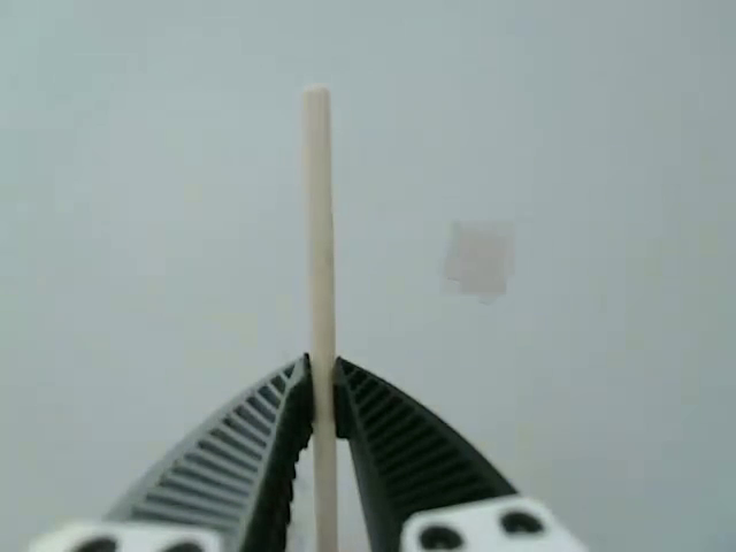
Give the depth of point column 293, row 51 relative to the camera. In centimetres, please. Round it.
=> about 34 cm
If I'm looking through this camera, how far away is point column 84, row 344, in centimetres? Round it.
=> about 35 cm
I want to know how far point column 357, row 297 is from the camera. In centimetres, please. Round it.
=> about 38 cm
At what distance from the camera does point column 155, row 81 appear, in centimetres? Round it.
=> about 32 cm
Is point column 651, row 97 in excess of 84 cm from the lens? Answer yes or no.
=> no
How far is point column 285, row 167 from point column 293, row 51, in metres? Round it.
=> about 0.07 m
